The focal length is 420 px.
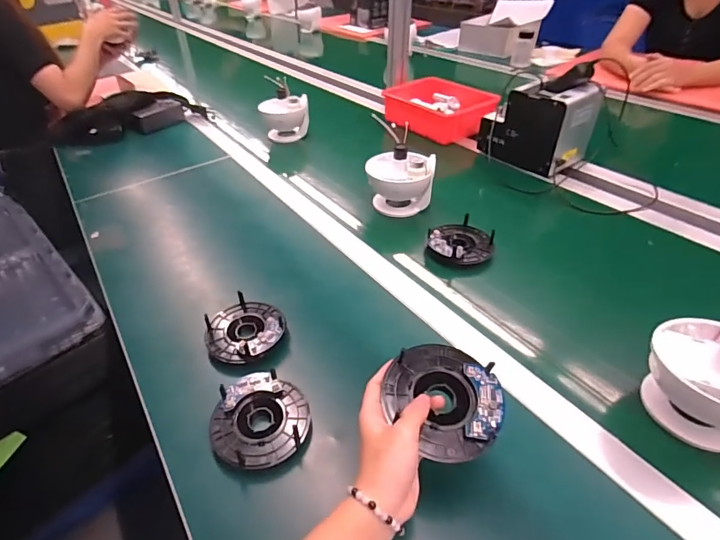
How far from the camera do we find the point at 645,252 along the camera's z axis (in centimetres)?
69.7

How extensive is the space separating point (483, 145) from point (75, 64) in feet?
3.570

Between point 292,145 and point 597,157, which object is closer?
point 292,145

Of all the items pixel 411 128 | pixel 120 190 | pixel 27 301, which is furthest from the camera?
pixel 411 128

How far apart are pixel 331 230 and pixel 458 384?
39.6 centimetres

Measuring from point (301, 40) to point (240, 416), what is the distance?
2595 mm

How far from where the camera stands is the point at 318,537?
30.4 cm

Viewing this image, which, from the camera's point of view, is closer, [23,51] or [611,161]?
[23,51]

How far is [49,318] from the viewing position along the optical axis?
66.2 cm

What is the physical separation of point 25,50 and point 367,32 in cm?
146.9

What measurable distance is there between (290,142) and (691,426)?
947 mm

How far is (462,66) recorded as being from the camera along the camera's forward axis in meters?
1.684

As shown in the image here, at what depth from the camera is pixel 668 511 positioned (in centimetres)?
40.2

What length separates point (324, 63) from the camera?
2.248 meters

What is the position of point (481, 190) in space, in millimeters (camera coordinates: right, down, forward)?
(268, -177, 969)

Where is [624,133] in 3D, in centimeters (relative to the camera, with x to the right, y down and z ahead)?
(81.5, -42.5, 138.7)

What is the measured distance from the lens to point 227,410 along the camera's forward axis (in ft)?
1.428

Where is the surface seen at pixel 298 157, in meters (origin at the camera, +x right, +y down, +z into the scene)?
(-0.163, -0.291, 1.087)

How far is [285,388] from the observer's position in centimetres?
46.3

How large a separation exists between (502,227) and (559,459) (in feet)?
1.997

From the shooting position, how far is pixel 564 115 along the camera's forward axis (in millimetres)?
780

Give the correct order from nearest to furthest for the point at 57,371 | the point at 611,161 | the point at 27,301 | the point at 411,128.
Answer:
1. the point at 57,371
2. the point at 27,301
3. the point at 411,128
4. the point at 611,161

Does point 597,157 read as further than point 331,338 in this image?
Yes
